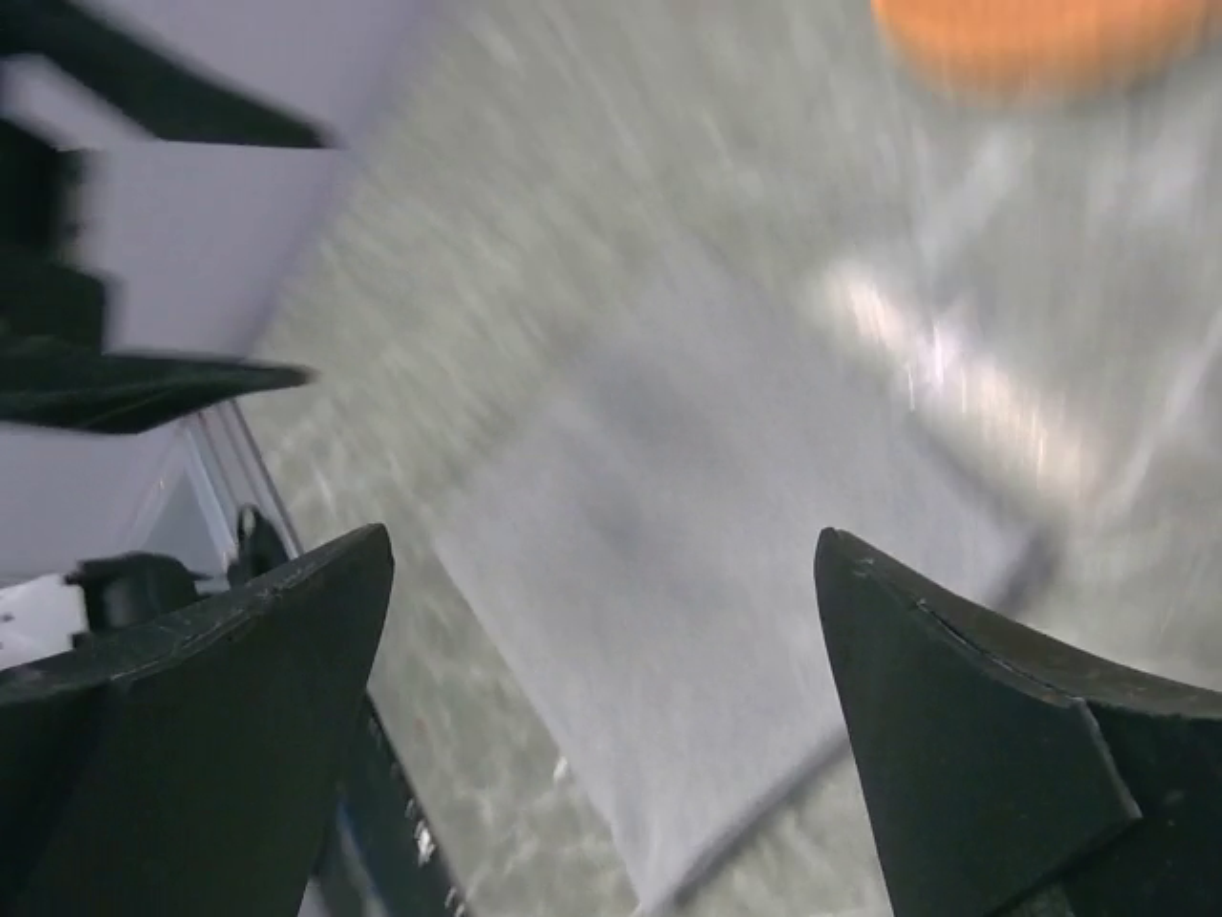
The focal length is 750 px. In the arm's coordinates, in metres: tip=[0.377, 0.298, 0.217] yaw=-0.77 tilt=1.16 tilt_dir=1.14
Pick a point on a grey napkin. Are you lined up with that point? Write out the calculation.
Grey napkin: at (631, 553)
Going straight down, the gripper lands at: (925, 564)
Gap right in the picture: about -0.151 m
Gap up in the picture: about 0.008 m
Picture right, in the arm's axes = (cos(yaw), sin(yaw)) = (cos(-0.77), sin(-0.77)) = (0.718, -0.696)
Picture up, in the arm's axes = (-sin(yaw), cos(yaw)) = (0.696, 0.718)
Move = gap right * picture right + gap up * picture up = -0.151 * (0.718, -0.696) + 0.008 * (0.696, 0.718) = (-0.103, 0.111) m
Target = tip + move = (0.377, 0.298) + (-0.103, 0.111) = (0.274, 0.409) m
Length of the move = sqrt((-0.103)^2 + 0.111^2) = 0.151 m
Lined up (within 0.02 m)? 0.151 >= 0.02, so no
